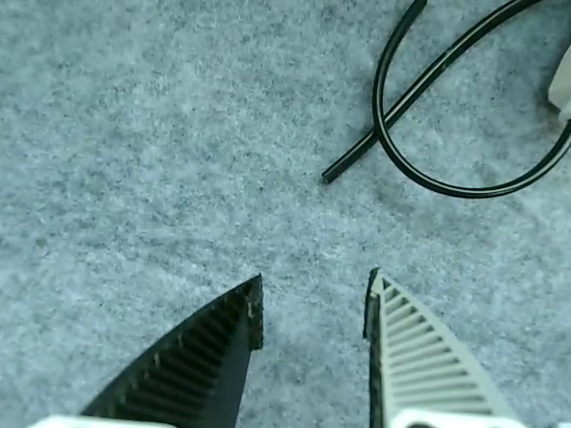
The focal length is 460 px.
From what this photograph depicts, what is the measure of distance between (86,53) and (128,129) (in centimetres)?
2.6

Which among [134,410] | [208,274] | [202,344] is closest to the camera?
[134,410]

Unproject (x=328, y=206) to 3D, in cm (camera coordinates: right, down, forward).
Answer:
(1.4, -0.2, 14.9)

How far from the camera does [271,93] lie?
149 millimetres

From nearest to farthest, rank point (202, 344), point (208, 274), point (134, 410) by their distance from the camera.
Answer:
1. point (134, 410)
2. point (202, 344)
3. point (208, 274)

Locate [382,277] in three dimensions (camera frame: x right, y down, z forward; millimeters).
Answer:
(26, 17, 124)

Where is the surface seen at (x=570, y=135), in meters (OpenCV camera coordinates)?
(0.084, -0.023, 0.137)

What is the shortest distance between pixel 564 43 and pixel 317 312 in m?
0.126

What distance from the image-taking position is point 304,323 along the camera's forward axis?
147 mm

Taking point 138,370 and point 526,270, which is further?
point 526,270

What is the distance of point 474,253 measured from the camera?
0.503 feet

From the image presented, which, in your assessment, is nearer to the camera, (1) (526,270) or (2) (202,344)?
(2) (202,344)

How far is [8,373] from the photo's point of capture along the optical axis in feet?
0.451

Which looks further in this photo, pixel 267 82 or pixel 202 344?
pixel 267 82

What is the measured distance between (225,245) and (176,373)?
58 mm

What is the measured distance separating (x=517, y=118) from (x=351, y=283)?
8.0 cm

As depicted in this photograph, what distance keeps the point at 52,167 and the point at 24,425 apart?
0.257 ft

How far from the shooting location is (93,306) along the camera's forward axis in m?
0.141

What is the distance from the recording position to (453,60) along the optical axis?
15.3 centimetres

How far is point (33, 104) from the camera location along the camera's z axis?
0.465 feet

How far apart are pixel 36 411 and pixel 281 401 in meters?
0.075

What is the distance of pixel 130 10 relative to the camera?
14.6 centimetres

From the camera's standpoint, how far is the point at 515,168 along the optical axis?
0.156 meters
